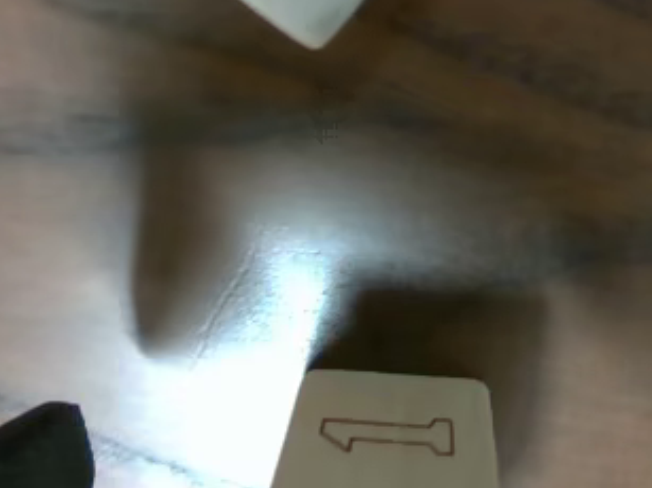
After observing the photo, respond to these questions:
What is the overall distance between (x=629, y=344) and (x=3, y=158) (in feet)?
0.316

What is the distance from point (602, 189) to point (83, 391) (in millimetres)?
88

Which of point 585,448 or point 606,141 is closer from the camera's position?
point 606,141

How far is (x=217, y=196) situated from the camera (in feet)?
0.330

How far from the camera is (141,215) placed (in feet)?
0.340

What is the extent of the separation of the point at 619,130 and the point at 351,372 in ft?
0.178

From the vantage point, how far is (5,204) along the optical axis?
0.106m

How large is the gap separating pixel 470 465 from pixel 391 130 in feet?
0.151

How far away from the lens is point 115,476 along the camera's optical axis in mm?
127

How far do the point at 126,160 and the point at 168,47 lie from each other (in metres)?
0.018

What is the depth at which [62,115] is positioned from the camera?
3.89 inches

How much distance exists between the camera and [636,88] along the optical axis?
0.085m

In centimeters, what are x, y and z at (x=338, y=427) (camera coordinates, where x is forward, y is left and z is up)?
(9.9, -0.2, -2.6)

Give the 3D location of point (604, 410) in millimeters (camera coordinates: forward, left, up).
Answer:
(108, -45, -27)

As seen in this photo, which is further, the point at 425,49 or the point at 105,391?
the point at 105,391

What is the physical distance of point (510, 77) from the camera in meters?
0.087

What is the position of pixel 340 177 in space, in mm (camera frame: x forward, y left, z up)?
(97, -2, 9)

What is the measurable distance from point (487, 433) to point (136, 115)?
0.066m

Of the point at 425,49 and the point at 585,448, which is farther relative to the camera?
the point at 585,448

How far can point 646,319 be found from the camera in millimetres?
100

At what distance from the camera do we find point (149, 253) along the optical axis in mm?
106
